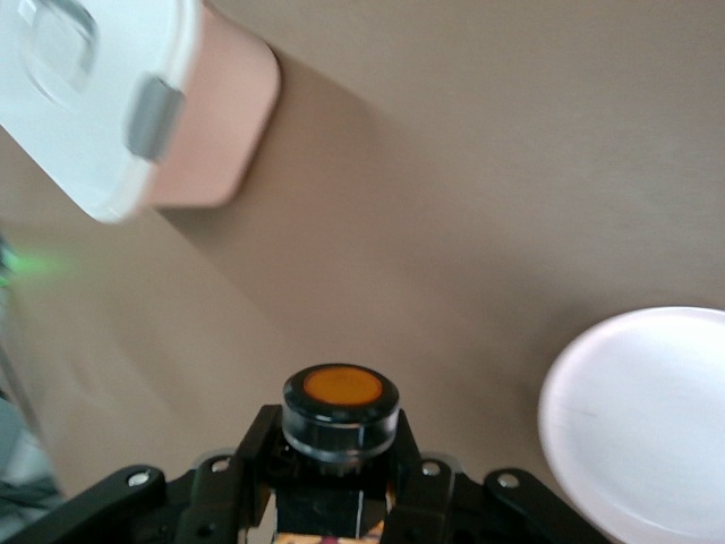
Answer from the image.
Prompt: The spot at <239, 337> is it farther from camera than the spot at <138, 251>?
A. No
B. Yes
Response: A

Prompt: Tell me: the spot at <308, 382> or the spot at <103, 158>, which is nearer the camera?
A. the spot at <308, 382>
B. the spot at <103, 158>
Response: A

Prompt: Given the spot at <162, 441> and the spot at <705, 118>, return the one closer to the camera.
A. the spot at <705, 118>
B. the spot at <162, 441>
Response: A

Prompt: Give an estimate of the distance between the spot at <138, 251> and the spot at <358, 469>.
A. 150mm
B. 585mm
C. 297mm
Response: B

Prompt: Depth of the spot at <358, 469> from the viewer?
A. 71mm
B. 128mm
C. 228mm
D. 407mm
Response: B

